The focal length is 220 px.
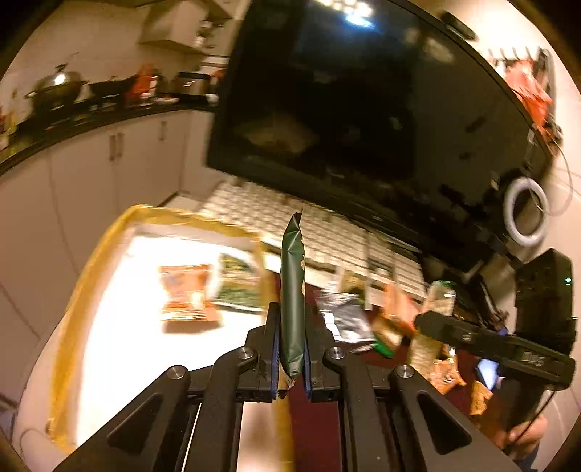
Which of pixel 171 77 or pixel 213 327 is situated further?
pixel 171 77

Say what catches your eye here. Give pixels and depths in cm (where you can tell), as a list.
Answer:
- gold-edged white tray [84, 275]
- orange packet [187, 292]: 20.5 cm
- green pea packet [239, 285]: 24.7 cm
- dark green snack packet [292, 290]: 9.3 cm
- dark monitor [363, 108]: 29.4 cm

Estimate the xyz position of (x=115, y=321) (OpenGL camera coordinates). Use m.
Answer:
(-0.175, -0.073, -0.168)

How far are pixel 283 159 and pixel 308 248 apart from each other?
0.166 metres

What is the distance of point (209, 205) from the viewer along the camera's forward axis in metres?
0.331

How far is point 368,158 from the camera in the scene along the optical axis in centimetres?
35.1

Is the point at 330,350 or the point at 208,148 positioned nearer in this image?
the point at 330,350

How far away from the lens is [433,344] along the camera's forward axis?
13.0 centimetres

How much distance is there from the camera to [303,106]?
307 millimetres

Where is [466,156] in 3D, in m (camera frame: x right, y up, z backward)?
(0.352, 0.184, -0.302)

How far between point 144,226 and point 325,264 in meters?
0.270

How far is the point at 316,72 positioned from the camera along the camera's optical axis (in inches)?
10.37

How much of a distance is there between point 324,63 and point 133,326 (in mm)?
430

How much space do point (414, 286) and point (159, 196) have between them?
1.553 m

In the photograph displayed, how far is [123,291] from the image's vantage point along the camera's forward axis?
0.643 feet

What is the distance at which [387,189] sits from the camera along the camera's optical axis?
0.383 m

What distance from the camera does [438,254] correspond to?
46.3 centimetres

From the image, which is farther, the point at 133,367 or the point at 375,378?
the point at 133,367
